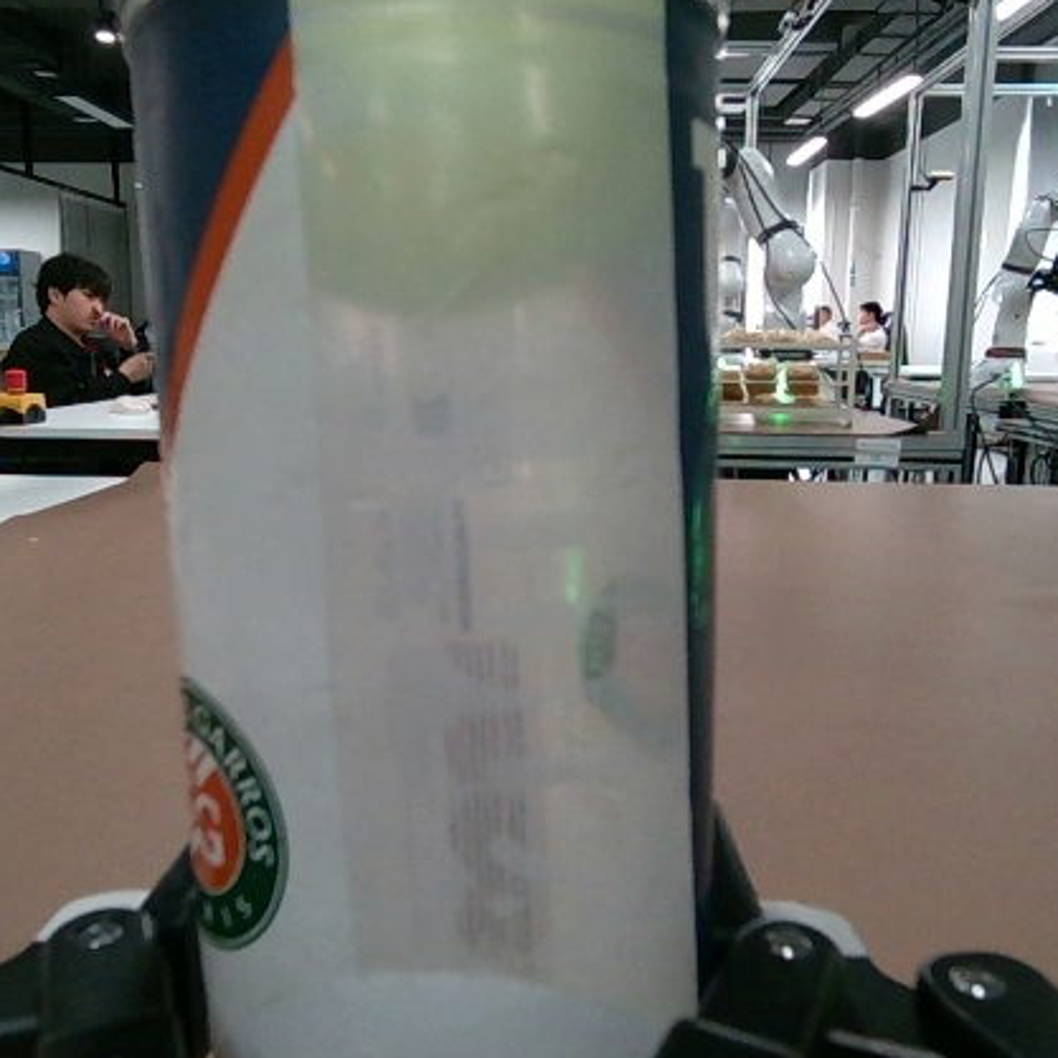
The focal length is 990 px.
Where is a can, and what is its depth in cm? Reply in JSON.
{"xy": [427, 120], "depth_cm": 8.9}
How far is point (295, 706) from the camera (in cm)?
9.9
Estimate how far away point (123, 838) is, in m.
0.340
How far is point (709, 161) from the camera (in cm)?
10.3
